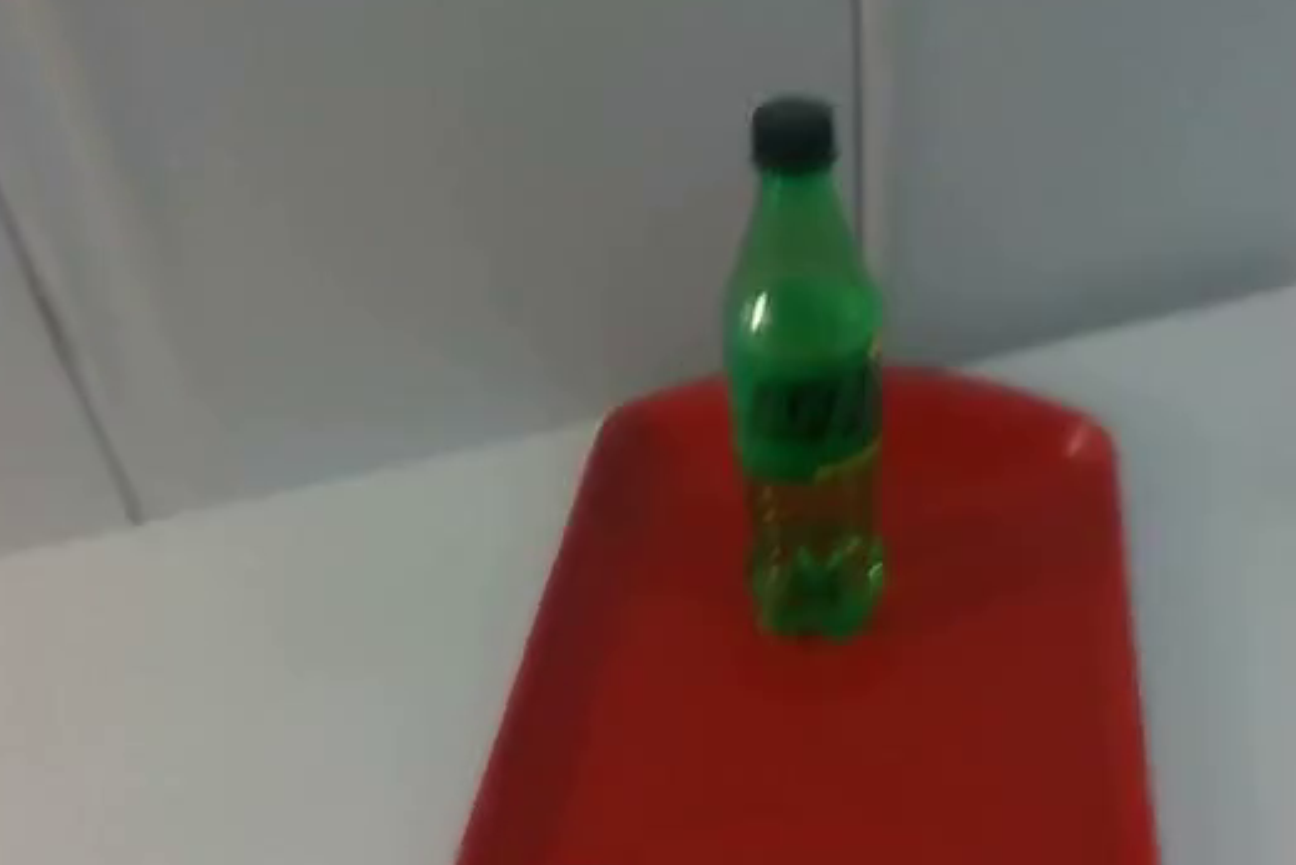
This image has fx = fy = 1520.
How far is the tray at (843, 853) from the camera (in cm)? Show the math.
Actual size ≈ 25.4 cm
Edges: (512, 691), (1137, 691)
Size in the image = 1137 − 512 = 625 px
Depth = focal length × actual size ÷ size in the image = 1520 × 25.4 ÷ 625 = 61.8 cm
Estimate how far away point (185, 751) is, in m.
0.65
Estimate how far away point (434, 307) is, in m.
0.74
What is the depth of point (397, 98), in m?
0.68
